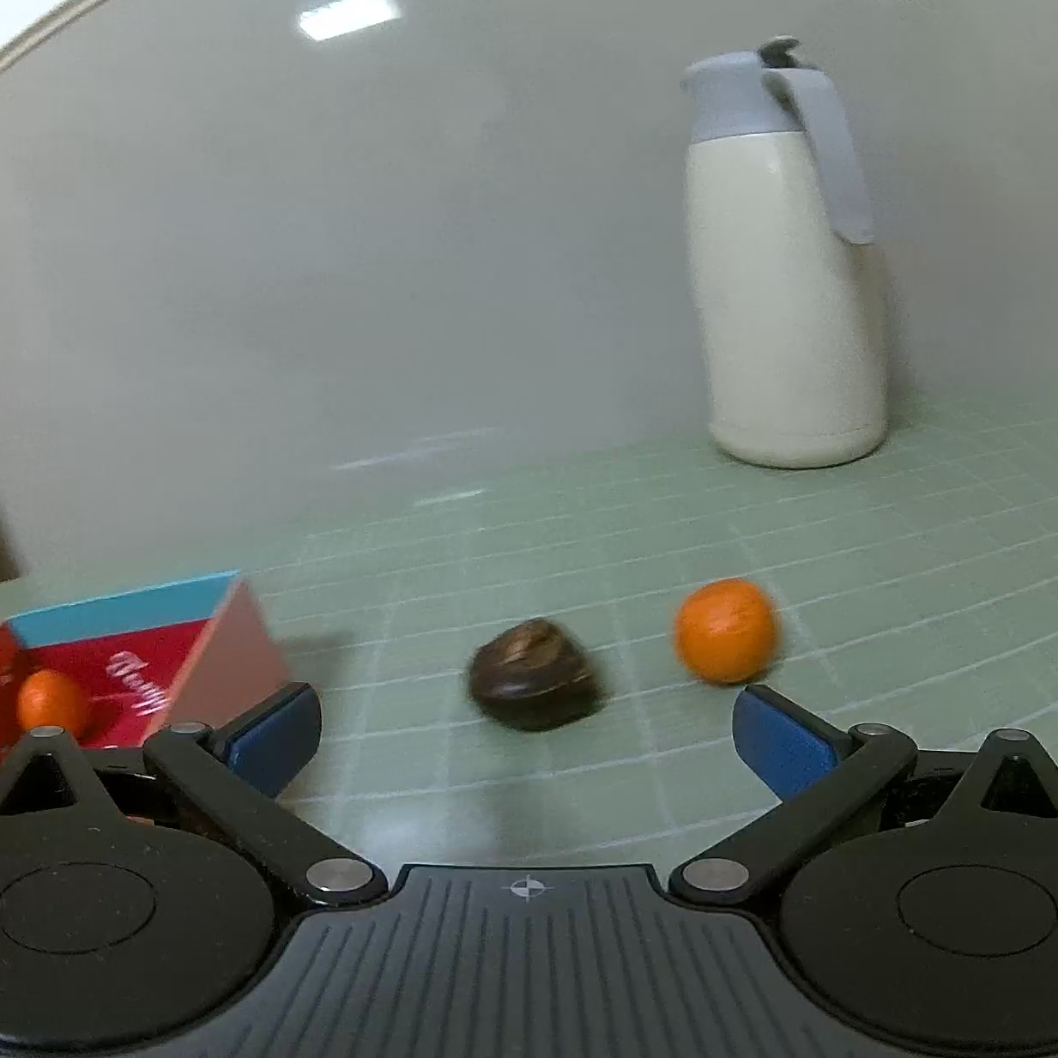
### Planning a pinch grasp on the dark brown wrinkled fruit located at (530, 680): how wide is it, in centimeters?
4.3

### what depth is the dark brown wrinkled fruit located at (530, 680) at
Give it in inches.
8.6

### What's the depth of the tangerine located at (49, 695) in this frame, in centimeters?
23.4

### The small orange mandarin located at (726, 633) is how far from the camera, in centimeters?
20.9

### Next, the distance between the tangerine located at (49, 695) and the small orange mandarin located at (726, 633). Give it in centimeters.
29.6

